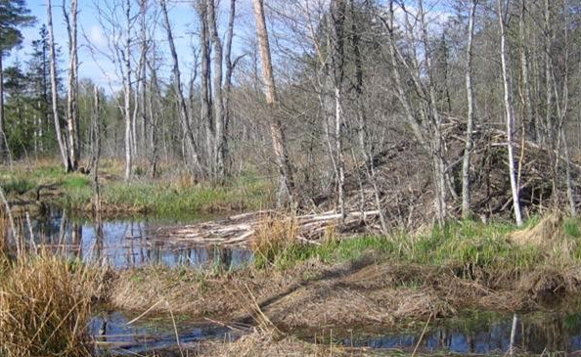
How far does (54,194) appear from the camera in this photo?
780 inches

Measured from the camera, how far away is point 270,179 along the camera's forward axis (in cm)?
1735

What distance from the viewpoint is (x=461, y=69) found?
1298cm

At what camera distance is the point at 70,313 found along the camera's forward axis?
4.96 metres

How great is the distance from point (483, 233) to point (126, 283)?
5.03m

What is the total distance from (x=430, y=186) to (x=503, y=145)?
1.36m

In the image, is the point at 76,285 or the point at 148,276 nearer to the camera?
the point at 76,285

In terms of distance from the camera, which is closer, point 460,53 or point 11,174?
point 460,53

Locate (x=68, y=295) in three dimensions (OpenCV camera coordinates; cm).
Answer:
(-161, 85, 503)

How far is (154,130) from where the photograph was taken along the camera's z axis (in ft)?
89.3

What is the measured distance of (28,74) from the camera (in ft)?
152

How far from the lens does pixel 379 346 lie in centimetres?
682

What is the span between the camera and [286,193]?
13511mm

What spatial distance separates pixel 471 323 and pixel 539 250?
238 cm

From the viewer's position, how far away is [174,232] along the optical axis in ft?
46.0

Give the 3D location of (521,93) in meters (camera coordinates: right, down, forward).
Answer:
(3.84, -1.41, 12.07)

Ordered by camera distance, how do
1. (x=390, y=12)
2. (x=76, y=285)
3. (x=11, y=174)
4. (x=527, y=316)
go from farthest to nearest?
(x=11, y=174) → (x=390, y=12) → (x=527, y=316) → (x=76, y=285)

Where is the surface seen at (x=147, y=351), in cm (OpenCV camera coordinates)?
(-126, 152, 613)

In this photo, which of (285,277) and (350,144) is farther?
(350,144)

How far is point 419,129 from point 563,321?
13.8ft

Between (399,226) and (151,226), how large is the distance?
6726 millimetres

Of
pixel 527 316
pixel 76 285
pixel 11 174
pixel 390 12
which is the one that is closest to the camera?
pixel 76 285

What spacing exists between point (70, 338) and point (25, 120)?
136 ft
